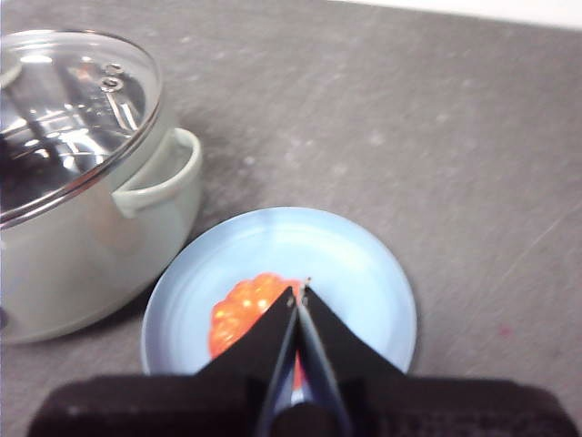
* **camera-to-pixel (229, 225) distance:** 36.2 cm.
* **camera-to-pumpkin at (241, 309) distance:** 27.2 cm.
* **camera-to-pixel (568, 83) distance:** 51.6 cm.
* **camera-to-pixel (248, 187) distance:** 42.5 cm.
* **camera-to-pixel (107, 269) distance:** 28.3 cm.
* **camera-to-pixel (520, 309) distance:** 32.2 cm.
